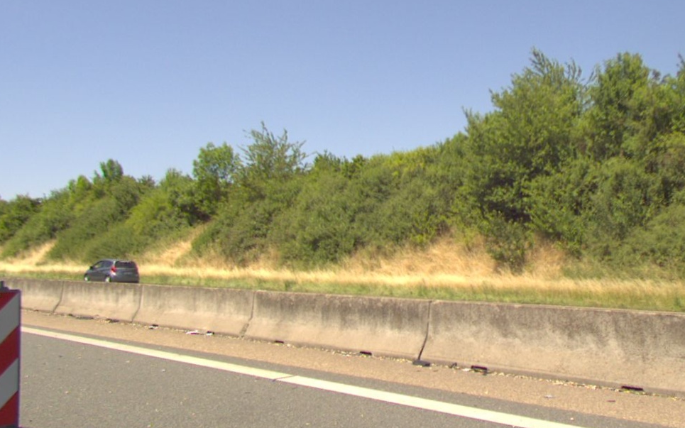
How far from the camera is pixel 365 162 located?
47.5 m

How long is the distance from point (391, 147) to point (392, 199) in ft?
21.9

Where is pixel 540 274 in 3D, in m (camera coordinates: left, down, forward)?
(-8.90, 2.63, 31.01)

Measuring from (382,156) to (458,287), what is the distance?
58.1ft

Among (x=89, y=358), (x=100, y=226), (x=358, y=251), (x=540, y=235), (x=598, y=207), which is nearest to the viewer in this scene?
(x=89, y=358)

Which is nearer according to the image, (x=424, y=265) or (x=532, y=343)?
(x=532, y=343)

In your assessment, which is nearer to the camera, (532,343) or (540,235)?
(532,343)

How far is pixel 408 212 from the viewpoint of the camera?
40440mm

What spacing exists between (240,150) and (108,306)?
40.1m

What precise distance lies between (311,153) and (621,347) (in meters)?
50.0

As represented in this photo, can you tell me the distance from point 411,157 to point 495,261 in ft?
40.1

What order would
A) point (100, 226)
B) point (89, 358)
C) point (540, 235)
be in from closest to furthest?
point (89, 358) < point (540, 235) < point (100, 226)

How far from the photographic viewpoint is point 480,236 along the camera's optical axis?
3738cm

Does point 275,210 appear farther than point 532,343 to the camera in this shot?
Yes

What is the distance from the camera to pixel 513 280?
3136 cm

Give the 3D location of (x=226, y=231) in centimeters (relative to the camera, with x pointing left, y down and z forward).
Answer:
(841, 124, 5358)

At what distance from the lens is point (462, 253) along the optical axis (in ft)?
120

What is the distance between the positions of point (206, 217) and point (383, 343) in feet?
184

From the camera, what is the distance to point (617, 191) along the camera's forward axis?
104 ft

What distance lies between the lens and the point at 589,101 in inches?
1643

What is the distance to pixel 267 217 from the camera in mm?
51893

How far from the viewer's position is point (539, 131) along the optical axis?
35547 mm

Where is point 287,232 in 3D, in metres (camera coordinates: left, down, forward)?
(3.49, 1.19, 46.67)
